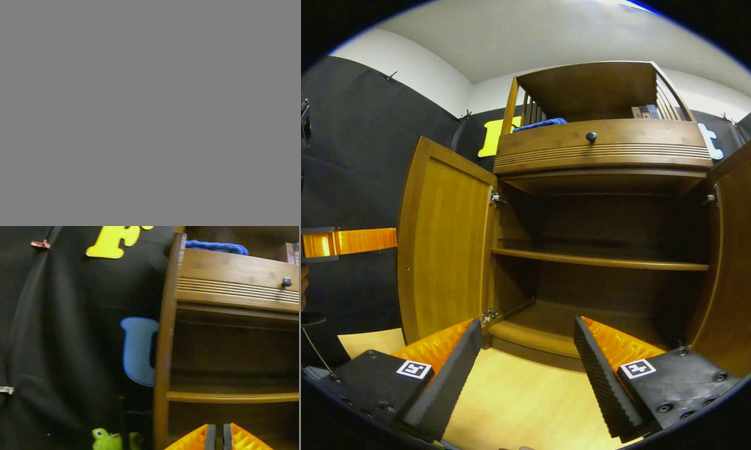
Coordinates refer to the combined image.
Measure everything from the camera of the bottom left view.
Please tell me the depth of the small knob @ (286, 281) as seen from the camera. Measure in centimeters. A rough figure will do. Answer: 42 cm
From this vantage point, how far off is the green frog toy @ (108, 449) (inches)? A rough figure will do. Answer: 20 in
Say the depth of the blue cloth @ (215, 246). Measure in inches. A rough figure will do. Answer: 20 in
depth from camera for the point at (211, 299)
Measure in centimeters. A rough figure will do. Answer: 46 cm
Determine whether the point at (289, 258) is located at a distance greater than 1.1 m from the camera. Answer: no
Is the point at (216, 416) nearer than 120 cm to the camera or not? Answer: yes
